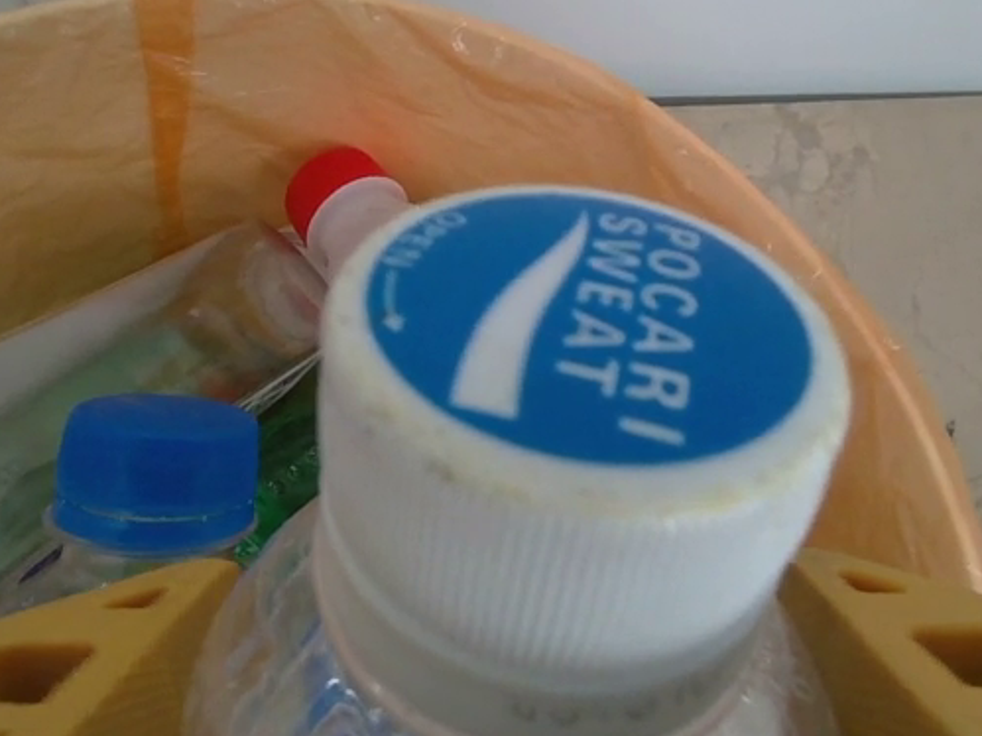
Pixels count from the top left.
Euclidean distance to the white-capped bottle seen at [577, 372] from fingertips ... 4.4 cm.
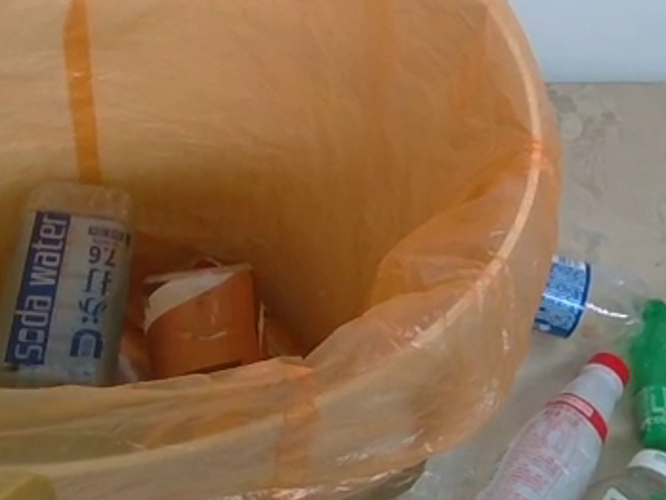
Euclidean distance to the bin seen at [464, 212] from fingertips ... 12.5 cm.
